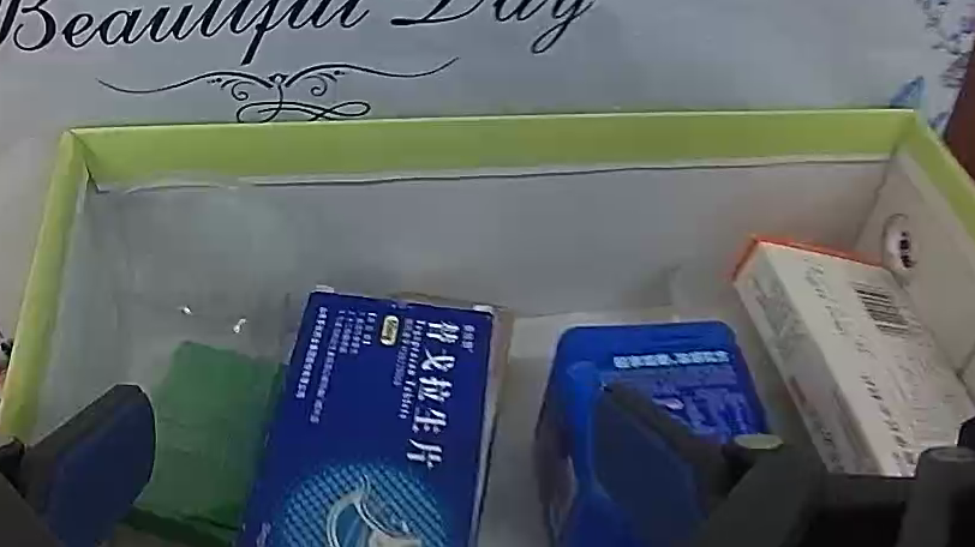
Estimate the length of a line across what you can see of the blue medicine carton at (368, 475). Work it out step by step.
Actual span ≈ 5.6 cm
Opposite edges: (263, 456), (481, 496)
Apparent span = √((481 − 263)² + (496 − 456)²) = 222 px
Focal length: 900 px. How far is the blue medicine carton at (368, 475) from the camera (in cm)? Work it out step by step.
Depth = focal length × actual span / apparent span = 900 × 5.6 / 222 = 22.7 cm
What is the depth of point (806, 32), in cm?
24.8
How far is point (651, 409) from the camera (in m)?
0.13
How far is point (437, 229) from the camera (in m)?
0.27
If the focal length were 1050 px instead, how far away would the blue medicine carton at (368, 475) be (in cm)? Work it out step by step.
Depth = focal length × actual span / apparent span = 1050 × 5.6 / 222 = 26.5 cm
